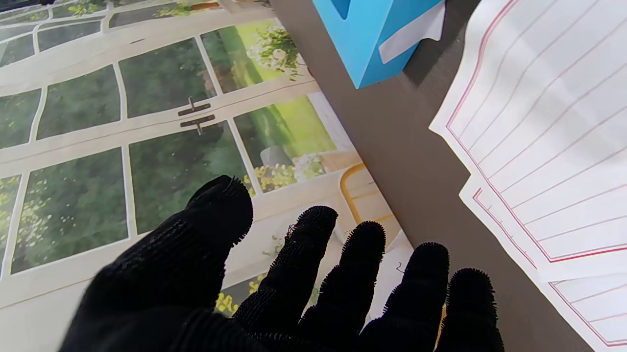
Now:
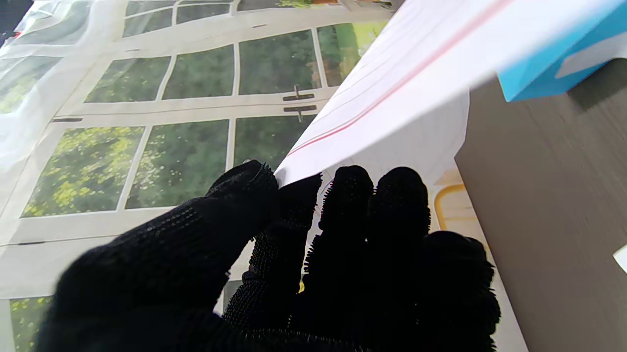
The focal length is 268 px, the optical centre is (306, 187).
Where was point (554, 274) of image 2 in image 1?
[436, 227]
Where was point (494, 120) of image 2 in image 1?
[367, 102]
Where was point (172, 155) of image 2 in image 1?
[59, 200]
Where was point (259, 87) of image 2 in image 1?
[150, 106]
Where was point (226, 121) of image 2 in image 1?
[118, 149]
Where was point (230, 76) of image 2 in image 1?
[115, 100]
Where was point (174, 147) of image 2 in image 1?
[60, 190]
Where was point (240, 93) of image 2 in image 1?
[129, 116]
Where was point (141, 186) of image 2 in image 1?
[27, 243]
